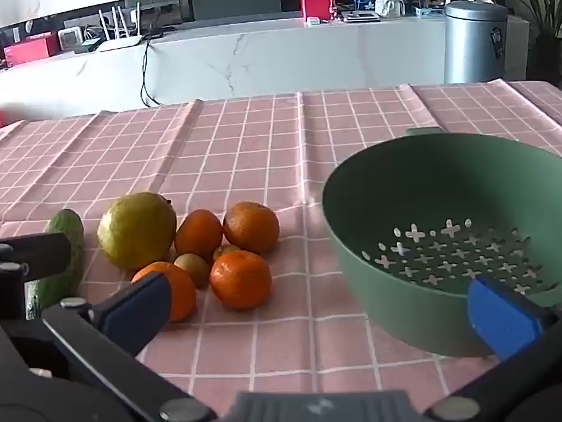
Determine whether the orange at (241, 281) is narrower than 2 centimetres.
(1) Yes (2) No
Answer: 2
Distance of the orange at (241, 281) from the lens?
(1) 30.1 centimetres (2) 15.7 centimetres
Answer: 1
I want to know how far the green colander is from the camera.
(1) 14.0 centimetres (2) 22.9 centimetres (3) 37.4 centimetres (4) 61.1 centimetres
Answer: 3
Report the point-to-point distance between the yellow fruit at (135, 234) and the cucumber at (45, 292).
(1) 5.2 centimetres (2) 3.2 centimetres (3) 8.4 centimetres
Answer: 3
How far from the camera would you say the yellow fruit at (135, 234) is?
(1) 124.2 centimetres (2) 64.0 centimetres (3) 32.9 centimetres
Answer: 3
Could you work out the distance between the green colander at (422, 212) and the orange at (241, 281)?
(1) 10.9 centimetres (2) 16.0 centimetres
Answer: 2
